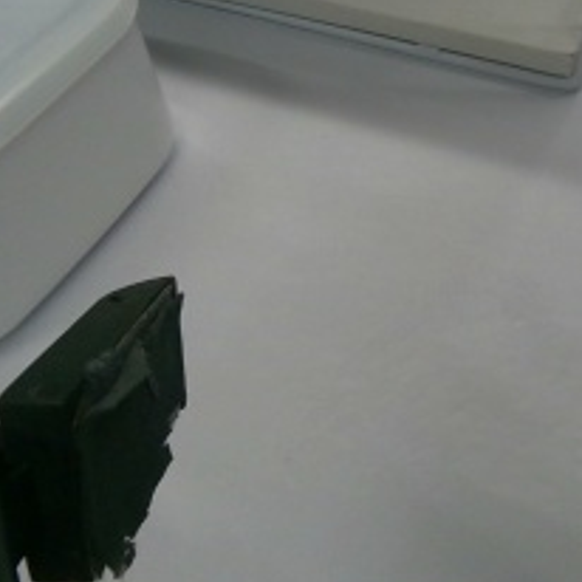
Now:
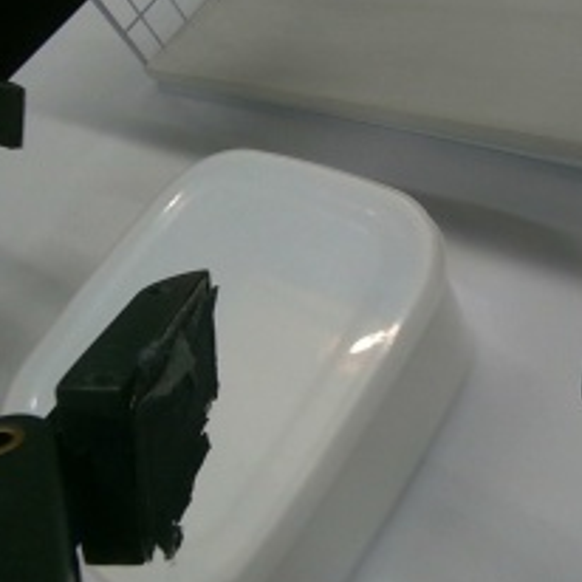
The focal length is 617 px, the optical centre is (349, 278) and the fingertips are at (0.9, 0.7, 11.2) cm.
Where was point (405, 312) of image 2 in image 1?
[89, 28]
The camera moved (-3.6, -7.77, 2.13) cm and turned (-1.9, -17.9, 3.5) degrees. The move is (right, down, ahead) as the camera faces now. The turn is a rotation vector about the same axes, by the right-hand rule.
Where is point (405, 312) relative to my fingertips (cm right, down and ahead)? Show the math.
Same point in image 1: (89, 28)
Lens distortion: small
With the camera's turn undone = (89, 28) rotated by (1.9, 17.9, -3.5) degrees = (280, 34)
Shift in y = 34 - 312 = -278 px
Pixels from centre = 34 - 278 = -244 px
Depth = (focal length · move down - pixels from centre · move ahead) / shift = (617 · (-7.77) - (-244) · 2.13) / (-278) = (-4794.09 - (-519.72)) / (-278) = -4274.37 / (-278) = 15.4 cm
Right of the camera = (x - centre x) · depth / focal length = (405 - 349) · 15.4 / 617 = 1.4 cm
Down from the camera = (y - centre y) · depth / focal length = (312 - 278) · 15.4 / 617 = 0.8 cm
Offset = (right, down, depth) - fingertips = (1.4, 0.8, 15.4) - (0.9, 0.7, 11.2) = (0.5, 0.1, 4.2) cm
Is that point where the fingertips would close? no
